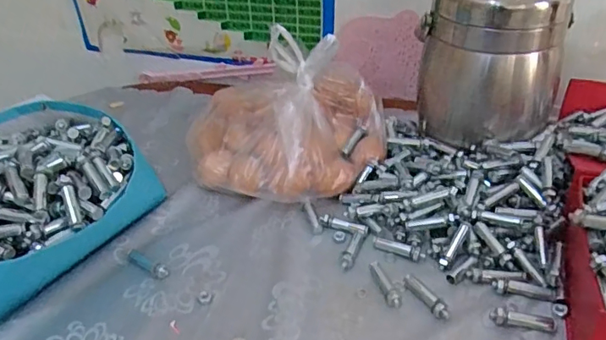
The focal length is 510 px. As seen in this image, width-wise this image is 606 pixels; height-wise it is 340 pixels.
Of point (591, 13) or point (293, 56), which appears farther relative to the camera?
point (591, 13)

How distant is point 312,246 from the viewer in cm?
54.8

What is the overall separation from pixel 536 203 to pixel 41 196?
48.7 centimetres

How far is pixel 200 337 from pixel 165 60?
583 millimetres

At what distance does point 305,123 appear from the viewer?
1.891 ft

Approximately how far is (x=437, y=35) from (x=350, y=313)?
0.331m

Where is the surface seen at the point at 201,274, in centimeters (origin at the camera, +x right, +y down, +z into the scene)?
(-10.3, 10.7, 52.0)

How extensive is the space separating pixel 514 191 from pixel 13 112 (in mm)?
609

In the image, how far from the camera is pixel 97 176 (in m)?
0.502

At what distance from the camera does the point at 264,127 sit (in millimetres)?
605

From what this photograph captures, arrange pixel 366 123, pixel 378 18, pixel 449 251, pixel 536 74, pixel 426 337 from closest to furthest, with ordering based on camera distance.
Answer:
pixel 426 337 → pixel 449 251 → pixel 536 74 → pixel 366 123 → pixel 378 18

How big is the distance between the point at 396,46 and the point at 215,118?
313mm

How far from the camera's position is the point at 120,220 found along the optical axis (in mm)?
555

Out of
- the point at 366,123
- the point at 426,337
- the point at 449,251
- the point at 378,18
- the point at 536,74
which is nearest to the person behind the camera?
the point at 426,337

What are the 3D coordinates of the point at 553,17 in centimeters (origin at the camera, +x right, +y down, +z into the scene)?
(26.5, -16.2, 54.0)

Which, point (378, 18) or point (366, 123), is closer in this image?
point (366, 123)

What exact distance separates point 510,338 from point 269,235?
261 millimetres

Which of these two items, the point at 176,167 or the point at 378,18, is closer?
the point at 176,167

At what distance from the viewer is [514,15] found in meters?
0.542

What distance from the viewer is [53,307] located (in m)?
0.486

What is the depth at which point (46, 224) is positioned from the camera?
46.1cm

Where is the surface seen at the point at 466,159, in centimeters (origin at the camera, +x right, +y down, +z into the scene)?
(18.7, -1.2, 58.2)

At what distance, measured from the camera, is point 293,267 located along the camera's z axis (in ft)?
1.714
